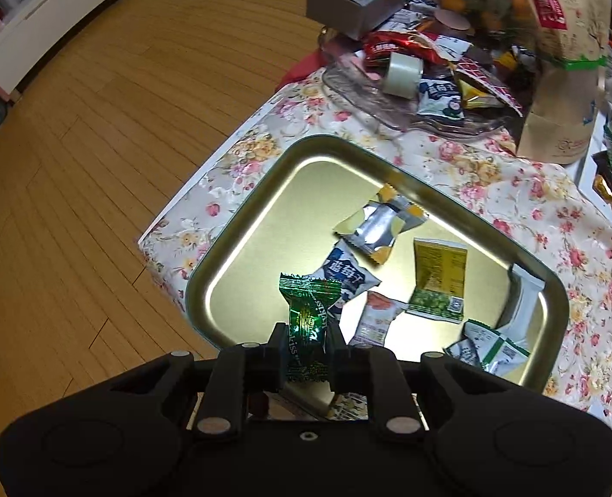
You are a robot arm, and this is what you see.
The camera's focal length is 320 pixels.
More than 7.7 in between the camera and the spot at (351, 4)?
(A) No (B) Yes

(B) Yes

What is the direct line distance between the spot at (77, 293) and the spot at (319, 361)?
(A) 42.0 in (B) 28.7 in (C) 61.5 in (D) 90.1 in

(B) 28.7 in

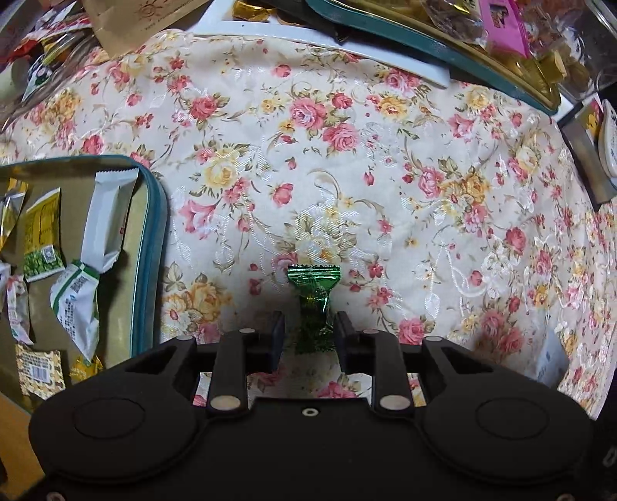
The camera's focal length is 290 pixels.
More than 2.5 in between the camera and the spot at (267, 352)?
(A) No (B) Yes

(B) Yes

What is the direct line distance between the spot at (74, 352) and the spot at (267, 352)?
(A) 1.9 in (B) 3.0 in (C) 4.8 in (D) 7.7 in

(D) 7.7 in

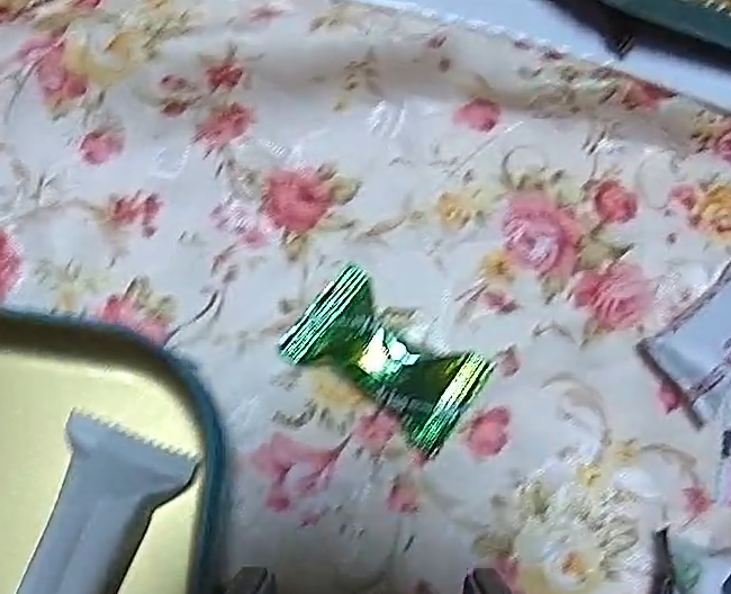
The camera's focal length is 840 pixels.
More than 6.3 in between the camera and the spot at (46, 331)?
(A) Yes (B) No

(A) Yes

What is the direct line distance between the spot at (502, 566) and the spot at (592, 243)?
(A) 8.9 in (B) 4.4 in

(B) 4.4 in

